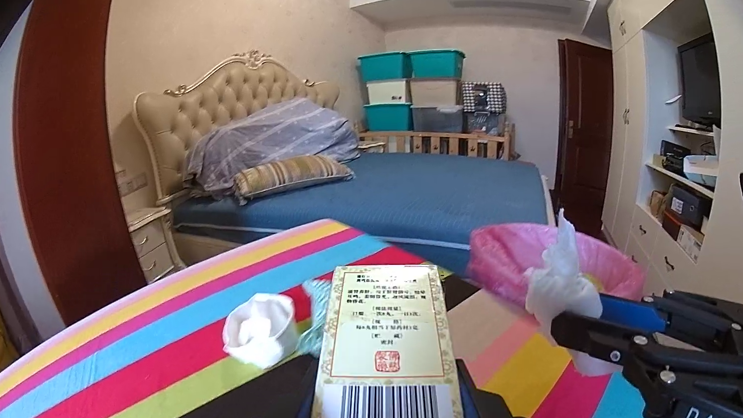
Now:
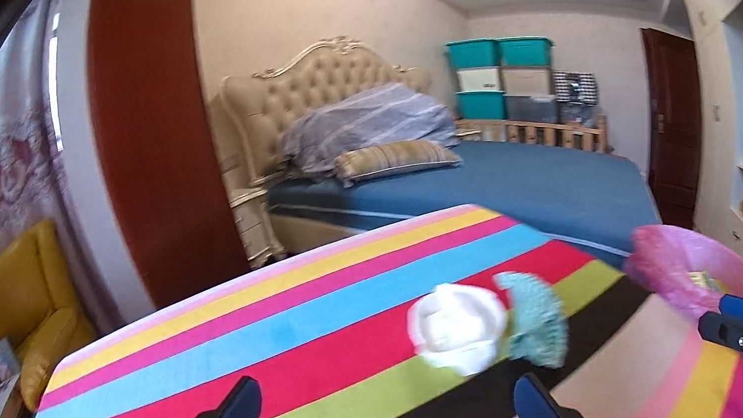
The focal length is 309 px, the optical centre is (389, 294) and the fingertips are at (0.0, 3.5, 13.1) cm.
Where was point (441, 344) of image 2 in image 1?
[244, 343]
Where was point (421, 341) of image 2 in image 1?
[226, 341]
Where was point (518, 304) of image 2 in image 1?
[313, 307]
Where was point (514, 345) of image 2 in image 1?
[303, 342]
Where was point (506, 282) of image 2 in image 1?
[308, 287]
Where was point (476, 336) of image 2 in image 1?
[266, 334]
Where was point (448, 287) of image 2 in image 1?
[260, 294]
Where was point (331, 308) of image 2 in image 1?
[188, 317]
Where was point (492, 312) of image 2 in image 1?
[278, 314]
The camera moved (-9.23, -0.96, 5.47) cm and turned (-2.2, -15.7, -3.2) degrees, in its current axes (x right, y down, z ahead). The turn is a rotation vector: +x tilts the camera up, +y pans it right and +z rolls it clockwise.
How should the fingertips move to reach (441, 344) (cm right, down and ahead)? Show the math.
Same point in image 1: (244, 343)
Lens distortion: too large to triangulate
Estimated depth ≈ 21.3 cm
Right of the camera = (x − centre x) × depth / focal length = (441 − 389) × 21.3 / 309 = 3.6 cm
Down from the camera = (y − centre y) × depth / focal length = (344 − 294) × 21.3 / 309 = 3.4 cm
Offset = (right, down, depth) − fingertips = (3.6, 3.4, 21.3) − (0.0, 3.5, 13.1) = (3.6, -0.1, 8.2) cm
If I closed now, would that point be between the fingertips? no
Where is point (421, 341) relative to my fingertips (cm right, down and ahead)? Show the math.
Same point in image 1: (226, 341)
Lens distortion: too large to triangulate
Estimated depth ≈ 21.7 cm
Right of the camera = (x − centre x) × depth / focal length = (421 − 389) × 21.7 / 309 = 2.2 cm
Down from the camera = (y − centre y) × depth / focal length = (341 − 294) × 21.7 / 309 = 3.3 cm
Offset = (right, down, depth) − fingertips = (2.2, 3.3, 21.7) − (0.0, 3.5, 13.1) = (2.2, -0.2, 8.6) cm
If I closed now, would that point be between the fingertips? no
